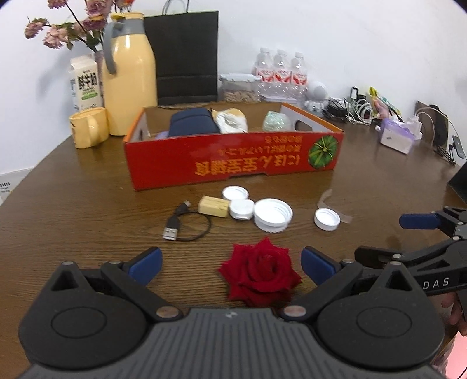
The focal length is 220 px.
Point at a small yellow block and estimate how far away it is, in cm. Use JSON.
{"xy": [212, 206], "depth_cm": 23.4}
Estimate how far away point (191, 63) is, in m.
0.526
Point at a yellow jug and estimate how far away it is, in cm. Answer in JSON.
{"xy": [128, 73], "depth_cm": 39.3}
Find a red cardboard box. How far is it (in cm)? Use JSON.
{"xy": [233, 163], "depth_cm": 28.9}
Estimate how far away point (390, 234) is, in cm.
21.8
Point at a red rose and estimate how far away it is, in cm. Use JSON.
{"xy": [261, 271], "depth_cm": 15.0}
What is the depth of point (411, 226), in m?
0.197
